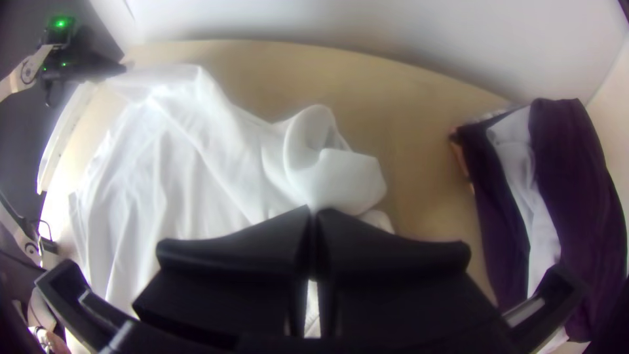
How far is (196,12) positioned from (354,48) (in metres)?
0.532

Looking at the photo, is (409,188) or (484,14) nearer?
(409,188)

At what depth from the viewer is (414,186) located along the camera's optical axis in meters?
0.234

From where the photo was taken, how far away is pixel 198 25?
61.1cm

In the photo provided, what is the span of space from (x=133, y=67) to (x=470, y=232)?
0.809 m

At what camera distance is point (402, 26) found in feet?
1.367

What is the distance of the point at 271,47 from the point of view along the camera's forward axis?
0.380m

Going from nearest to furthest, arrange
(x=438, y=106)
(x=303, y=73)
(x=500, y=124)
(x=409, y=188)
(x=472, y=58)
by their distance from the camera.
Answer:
(x=500, y=124) → (x=409, y=188) → (x=438, y=106) → (x=303, y=73) → (x=472, y=58)

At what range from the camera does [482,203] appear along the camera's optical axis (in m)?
0.188

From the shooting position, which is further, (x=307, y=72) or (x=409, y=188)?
(x=307, y=72)

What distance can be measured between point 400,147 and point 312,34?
0.408 meters

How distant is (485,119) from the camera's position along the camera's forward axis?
22.9cm

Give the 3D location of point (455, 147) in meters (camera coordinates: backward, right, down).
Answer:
(-0.243, 0.176, -0.004)

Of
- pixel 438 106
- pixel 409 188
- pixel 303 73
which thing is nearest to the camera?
pixel 409 188

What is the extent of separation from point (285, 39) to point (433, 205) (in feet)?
1.777

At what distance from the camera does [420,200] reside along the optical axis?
226mm

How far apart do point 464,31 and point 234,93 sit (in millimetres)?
478

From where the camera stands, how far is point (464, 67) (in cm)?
43.1

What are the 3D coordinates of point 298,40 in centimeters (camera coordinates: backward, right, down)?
(-55.3, -4.5, -29.2)

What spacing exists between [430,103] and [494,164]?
13.9cm

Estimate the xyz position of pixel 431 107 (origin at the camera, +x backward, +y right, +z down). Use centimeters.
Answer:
(-28.3, 16.3, -6.0)

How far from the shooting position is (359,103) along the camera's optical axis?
0.296m

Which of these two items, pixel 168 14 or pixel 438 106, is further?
pixel 168 14
